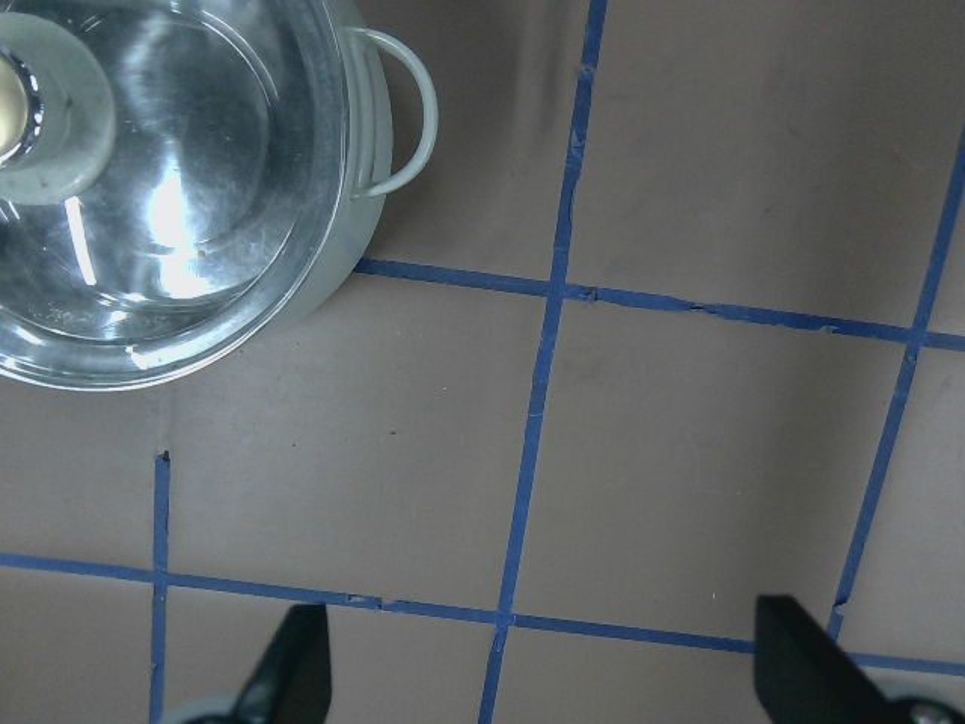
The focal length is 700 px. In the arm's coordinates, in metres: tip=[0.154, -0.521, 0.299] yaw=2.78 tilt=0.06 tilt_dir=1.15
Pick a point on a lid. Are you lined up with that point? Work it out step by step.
Lid: pixel (172, 128)
Spot straight below the gripper: (506, 372)
Error right in the image ≈ -0.171 m
Error up in the image ≈ 0.145 m
Image right, in the arm's axes = (cos(yaw), sin(yaw)) = (cos(2.78), sin(2.78)) = (-0.935, 0.354)
Image up, in the arm's axes = (-sin(yaw), cos(yaw)) = (-0.354, -0.935)
Move = error right × image right + error up × image up = -0.171 × (-0.935, 0.354) + 0.145 × (-0.354, -0.935) = (0.109, -0.196) m
Target = tip + move = (0.154, -0.521) + (0.109, -0.196) = (0.263, -0.717) m
Distance to move = √(0.109² + (-0.196)²) = 0.224 m
Lined up (within 0.02 m)? 0.224 ≥ 0.02, so no
